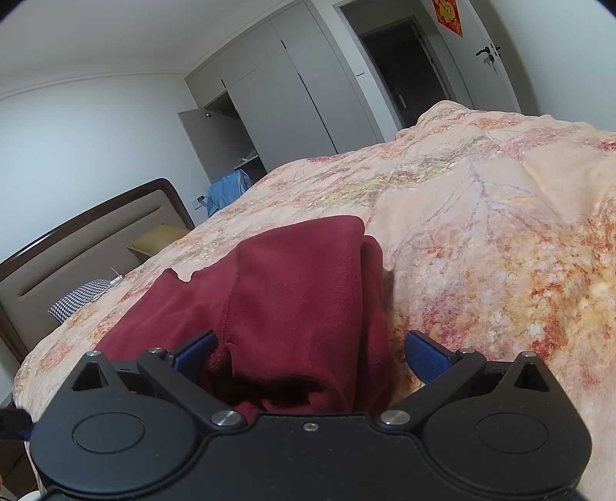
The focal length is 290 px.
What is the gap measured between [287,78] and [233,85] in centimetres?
67.9

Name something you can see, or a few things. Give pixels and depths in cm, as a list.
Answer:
- brown headboard (77, 247): 145.9 cm

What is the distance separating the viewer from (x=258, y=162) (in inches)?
128.60

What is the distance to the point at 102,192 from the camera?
1873mm

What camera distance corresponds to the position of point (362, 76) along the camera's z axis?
2.35 meters

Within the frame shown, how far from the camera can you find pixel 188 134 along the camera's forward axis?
281.5 cm

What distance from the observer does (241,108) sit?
287.5cm

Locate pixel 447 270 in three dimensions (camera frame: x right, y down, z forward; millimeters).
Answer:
(85, 3, 167)

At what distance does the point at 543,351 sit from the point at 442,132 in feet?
2.26

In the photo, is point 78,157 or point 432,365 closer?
point 432,365

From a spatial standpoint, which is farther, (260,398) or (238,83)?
(238,83)

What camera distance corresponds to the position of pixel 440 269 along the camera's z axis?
0.17 meters

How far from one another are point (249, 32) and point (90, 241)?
2694 millimetres

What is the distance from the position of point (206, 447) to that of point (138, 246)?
2.08 m

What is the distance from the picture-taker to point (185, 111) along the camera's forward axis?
2.81 metres

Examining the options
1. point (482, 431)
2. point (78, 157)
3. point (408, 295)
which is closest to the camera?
point (482, 431)

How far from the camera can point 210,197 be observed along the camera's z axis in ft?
9.38

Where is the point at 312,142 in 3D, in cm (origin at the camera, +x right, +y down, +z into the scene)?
(0.4, -129.2, 282.9)
